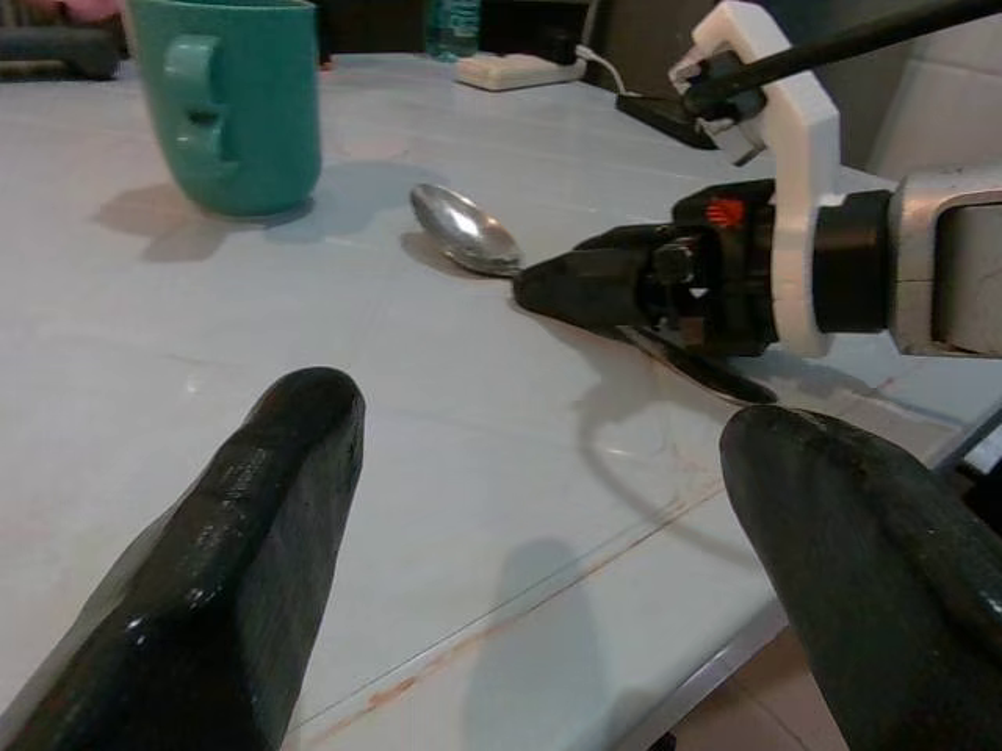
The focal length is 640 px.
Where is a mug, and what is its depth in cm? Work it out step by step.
Pixel: (227, 66)
Edges: (149, 109), (316, 103)
Size in the image = √((316 − 149)² + (109 − 103)²) = 167 px
Actual size ≈ 7.4 cm
Distance from the camera = focal length × actual size ÷ size in the image = 640 × 7.4 ÷ 167 = 28.4 cm
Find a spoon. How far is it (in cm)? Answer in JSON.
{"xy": [475, 241], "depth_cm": 29.5}
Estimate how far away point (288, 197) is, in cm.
32.0
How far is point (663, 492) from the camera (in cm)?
18.9
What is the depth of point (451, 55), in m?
0.808
